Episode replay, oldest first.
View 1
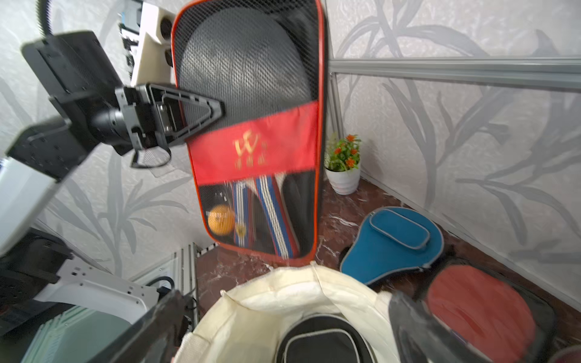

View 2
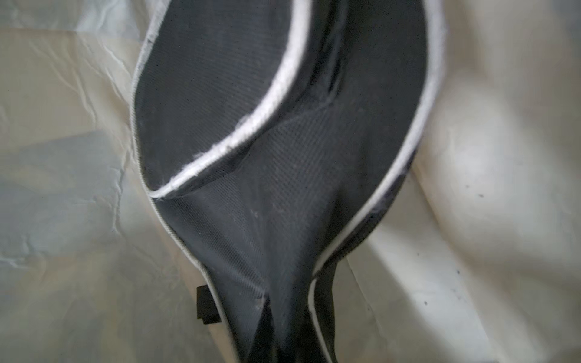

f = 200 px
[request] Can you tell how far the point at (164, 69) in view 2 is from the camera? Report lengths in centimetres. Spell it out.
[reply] Nine centimetres.
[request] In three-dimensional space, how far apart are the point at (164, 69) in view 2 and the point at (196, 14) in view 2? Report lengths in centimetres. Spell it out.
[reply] Three centimetres.
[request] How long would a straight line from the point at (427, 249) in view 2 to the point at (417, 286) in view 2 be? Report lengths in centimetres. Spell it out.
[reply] Three centimetres.
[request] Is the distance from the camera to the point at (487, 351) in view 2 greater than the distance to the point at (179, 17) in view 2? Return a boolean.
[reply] True
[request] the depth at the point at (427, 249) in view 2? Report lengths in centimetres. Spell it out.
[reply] Sixteen centimetres.
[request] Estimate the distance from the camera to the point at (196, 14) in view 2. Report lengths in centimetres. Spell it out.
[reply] Seven centimetres.
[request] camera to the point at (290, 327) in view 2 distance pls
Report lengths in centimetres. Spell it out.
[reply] Seven centimetres.
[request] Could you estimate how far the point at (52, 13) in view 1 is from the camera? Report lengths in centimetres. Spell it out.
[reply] Forty-four centimetres.
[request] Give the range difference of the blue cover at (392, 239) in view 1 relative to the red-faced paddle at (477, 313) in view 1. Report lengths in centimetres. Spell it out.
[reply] Fifteen centimetres.
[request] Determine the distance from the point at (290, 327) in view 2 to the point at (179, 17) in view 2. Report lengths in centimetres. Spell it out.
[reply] Eleven centimetres.
